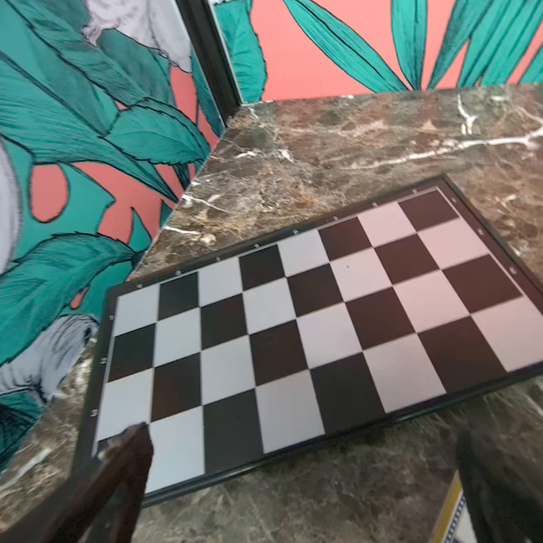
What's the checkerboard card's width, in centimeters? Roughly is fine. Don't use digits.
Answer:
fourteen centimetres
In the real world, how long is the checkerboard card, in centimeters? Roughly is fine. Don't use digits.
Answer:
twenty-eight centimetres
